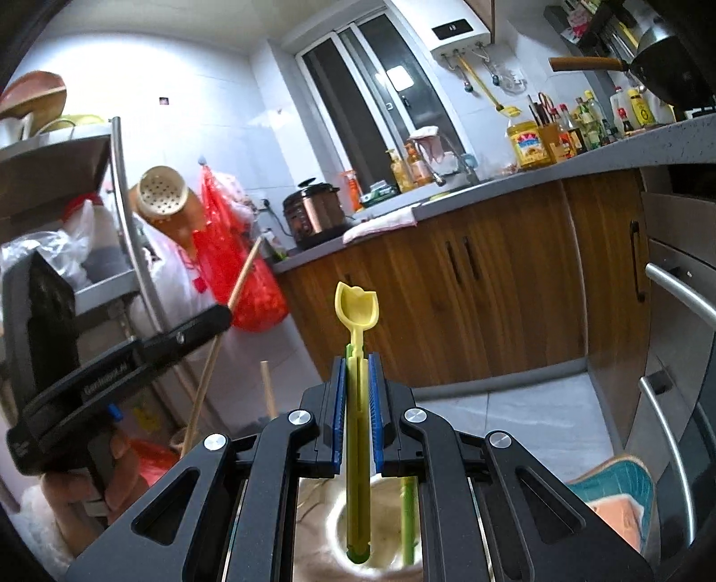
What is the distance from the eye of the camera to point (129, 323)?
2.002ft

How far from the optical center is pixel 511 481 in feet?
0.157

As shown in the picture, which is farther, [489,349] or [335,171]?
[335,171]

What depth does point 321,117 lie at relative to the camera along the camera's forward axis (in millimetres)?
1555

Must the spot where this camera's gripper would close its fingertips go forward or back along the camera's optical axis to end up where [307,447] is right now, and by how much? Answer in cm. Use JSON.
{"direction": "back", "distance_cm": 5.8}

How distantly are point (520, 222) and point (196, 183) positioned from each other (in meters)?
1.216

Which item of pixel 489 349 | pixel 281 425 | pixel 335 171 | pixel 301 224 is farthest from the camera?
pixel 335 171

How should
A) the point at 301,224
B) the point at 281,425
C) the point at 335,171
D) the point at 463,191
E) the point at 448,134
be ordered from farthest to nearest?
the point at 335,171
the point at 448,134
the point at 301,224
the point at 463,191
the point at 281,425

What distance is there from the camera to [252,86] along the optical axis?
51.08 inches

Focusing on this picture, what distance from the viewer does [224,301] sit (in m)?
0.832

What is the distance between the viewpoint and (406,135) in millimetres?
1405

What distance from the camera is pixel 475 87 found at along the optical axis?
1008 millimetres

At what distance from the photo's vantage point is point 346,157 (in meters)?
1.592

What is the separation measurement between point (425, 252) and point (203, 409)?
0.794 meters

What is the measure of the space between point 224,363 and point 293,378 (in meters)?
0.379

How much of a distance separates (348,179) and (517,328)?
49.94 inches

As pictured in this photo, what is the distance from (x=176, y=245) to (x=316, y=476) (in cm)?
88.8

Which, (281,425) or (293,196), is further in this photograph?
(293,196)

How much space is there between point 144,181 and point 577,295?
1.536m

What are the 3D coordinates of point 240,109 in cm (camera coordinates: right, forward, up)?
(-66.7, 119.8, 106.1)

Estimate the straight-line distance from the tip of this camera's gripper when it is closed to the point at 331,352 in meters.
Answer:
1.135

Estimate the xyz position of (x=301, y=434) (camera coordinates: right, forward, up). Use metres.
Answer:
(-0.017, 0.073, -0.041)

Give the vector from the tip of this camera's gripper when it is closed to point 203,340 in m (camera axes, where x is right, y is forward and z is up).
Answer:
(-0.092, 0.014, 0.011)

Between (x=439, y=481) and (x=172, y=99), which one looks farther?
(x=172, y=99)

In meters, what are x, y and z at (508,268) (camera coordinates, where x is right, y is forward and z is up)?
(0.490, 0.804, 0.092)

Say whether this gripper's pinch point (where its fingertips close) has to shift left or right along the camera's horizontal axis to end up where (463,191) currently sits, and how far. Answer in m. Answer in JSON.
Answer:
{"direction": "right", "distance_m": 0.320}

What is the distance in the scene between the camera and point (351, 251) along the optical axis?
3.339 ft
